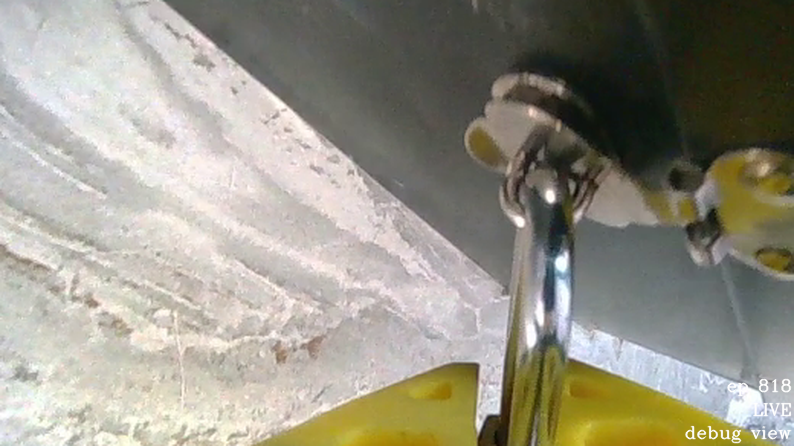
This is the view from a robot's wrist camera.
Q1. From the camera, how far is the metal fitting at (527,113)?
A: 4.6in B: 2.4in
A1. B

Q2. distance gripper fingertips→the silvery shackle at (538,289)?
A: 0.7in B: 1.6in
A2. B

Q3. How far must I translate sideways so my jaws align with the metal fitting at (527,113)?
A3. 0.1in to the right

